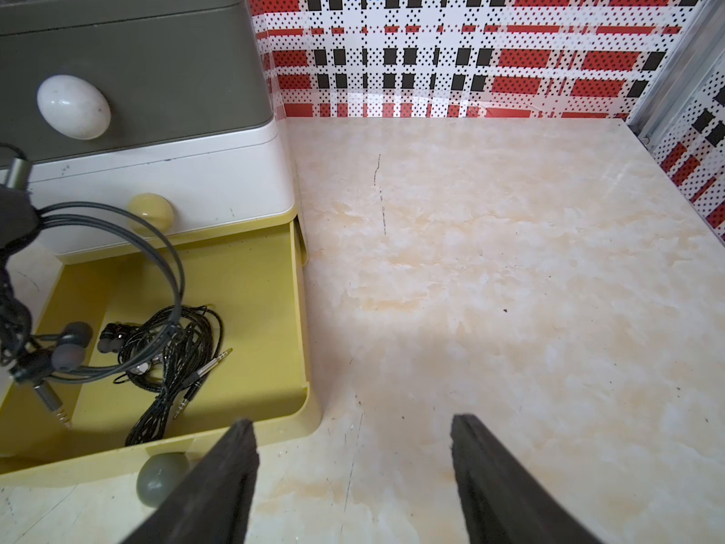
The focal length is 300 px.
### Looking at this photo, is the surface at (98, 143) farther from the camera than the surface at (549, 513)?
Yep.

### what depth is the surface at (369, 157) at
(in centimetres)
43.1 centimetres.

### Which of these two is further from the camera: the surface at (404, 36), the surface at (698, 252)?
The surface at (404, 36).

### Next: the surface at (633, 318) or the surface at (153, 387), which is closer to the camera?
The surface at (153, 387).

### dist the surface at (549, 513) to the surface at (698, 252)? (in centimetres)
40.2 centimetres.

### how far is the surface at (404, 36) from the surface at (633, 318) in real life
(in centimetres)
43.6 centimetres.

